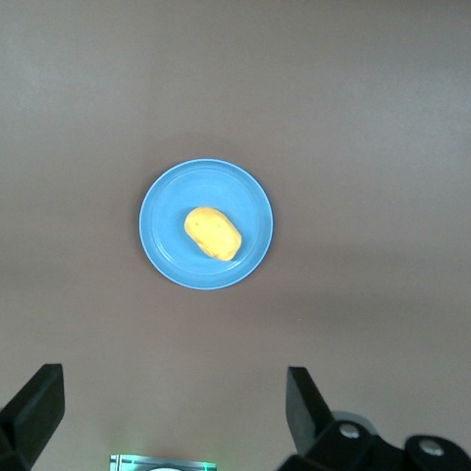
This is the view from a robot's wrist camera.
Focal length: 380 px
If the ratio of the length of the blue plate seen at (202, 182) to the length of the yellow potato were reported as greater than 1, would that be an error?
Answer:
no
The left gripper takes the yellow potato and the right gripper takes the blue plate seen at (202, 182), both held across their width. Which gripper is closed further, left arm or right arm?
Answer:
left arm
